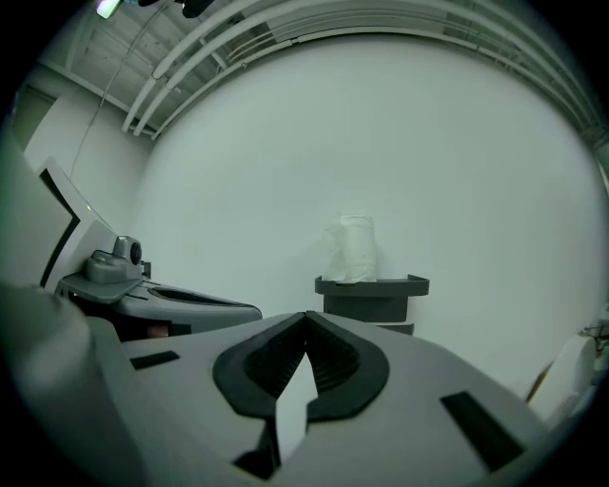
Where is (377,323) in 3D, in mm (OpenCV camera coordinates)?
(146, 167, 251)

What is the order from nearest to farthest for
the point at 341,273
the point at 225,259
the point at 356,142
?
1. the point at 341,273
2. the point at 356,142
3. the point at 225,259

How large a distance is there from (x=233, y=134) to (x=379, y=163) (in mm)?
547

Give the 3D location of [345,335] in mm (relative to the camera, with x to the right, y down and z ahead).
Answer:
(21, 49, 66)

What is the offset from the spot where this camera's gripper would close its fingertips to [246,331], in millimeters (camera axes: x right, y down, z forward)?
(-26, -2, -36)

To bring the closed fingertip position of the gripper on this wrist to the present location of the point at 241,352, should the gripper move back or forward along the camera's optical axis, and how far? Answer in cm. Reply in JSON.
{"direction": "back", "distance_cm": 5.6}

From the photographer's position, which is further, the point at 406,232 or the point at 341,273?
the point at 406,232

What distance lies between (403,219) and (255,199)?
0.371 m

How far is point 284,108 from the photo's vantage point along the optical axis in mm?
406

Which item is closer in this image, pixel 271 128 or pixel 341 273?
pixel 341 273

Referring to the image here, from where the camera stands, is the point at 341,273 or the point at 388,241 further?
the point at 388,241

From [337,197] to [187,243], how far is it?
55.4 centimetres

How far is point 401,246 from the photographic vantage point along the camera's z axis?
26.1cm

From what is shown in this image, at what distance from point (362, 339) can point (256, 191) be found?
0.408 metres

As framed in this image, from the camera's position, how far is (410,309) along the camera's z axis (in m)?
0.239

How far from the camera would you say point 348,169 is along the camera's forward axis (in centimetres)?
31.3

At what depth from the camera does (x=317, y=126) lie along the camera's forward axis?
1.162 ft

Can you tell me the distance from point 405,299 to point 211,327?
1.032 feet

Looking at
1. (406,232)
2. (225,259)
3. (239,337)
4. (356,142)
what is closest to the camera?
(239,337)

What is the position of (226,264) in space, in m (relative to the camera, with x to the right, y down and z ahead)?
(-0.227, 0.066, 0.383)

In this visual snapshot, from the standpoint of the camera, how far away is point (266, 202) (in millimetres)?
366

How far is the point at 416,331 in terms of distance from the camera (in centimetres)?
22.7

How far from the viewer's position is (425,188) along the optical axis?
25.5cm

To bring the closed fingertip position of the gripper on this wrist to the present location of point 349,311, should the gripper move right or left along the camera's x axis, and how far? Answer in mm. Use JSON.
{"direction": "right", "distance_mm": 98}

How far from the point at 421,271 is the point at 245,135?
672mm

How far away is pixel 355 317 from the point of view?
10.49 inches

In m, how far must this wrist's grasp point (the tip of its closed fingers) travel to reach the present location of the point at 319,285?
0.103
